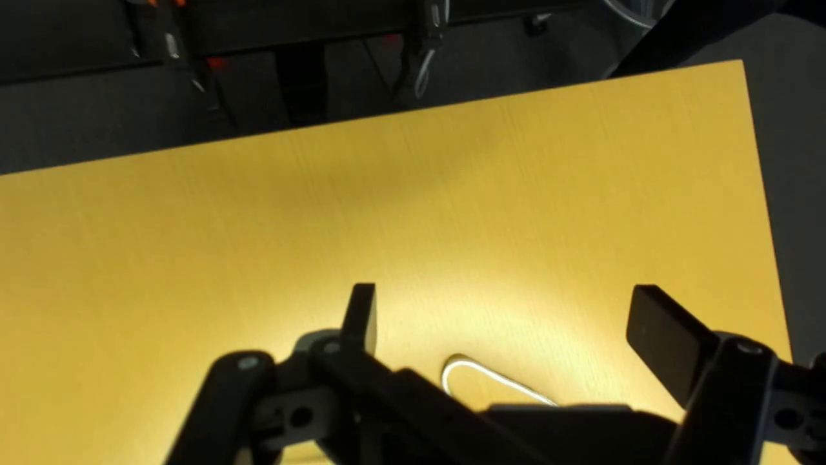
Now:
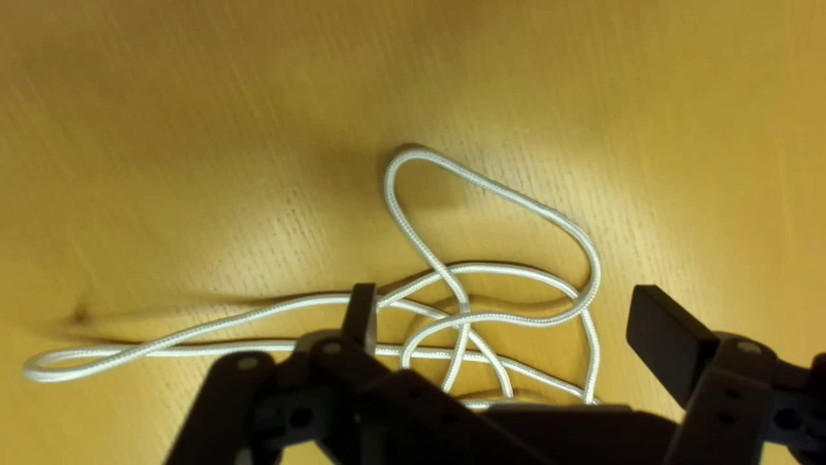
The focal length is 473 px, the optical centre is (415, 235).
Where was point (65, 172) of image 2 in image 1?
hidden
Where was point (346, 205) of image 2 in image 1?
hidden
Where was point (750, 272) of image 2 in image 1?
hidden
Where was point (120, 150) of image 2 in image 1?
hidden
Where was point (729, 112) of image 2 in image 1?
hidden
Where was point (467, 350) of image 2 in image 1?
out of view
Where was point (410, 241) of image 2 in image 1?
hidden
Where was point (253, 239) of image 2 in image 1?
hidden
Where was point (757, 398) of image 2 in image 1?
on the gripper
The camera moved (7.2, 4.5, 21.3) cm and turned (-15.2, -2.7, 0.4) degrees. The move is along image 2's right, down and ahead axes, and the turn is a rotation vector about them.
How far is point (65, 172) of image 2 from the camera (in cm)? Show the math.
Same point in image 1: hidden, so can't triangulate
Estimated depth ≈ 25.3 cm
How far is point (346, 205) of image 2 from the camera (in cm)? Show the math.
Same point in image 1: hidden, so can't triangulate
Estimated depth ≈ 27.7 cm
